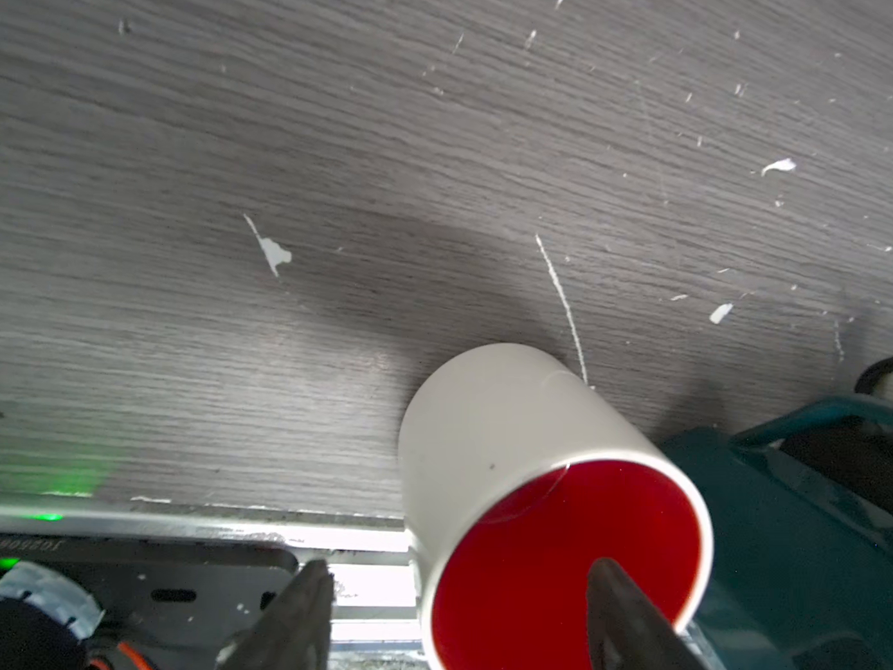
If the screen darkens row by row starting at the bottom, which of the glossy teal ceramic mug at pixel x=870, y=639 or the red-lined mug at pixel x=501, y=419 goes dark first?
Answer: the glossy teal ceramic mug
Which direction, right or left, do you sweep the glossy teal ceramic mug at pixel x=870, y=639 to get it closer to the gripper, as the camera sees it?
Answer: left
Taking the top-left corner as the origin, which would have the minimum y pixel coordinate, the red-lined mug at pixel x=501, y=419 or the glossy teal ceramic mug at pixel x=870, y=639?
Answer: the red-lined mug
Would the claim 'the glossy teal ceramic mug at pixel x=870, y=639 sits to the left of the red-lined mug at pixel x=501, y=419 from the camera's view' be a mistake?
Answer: yes
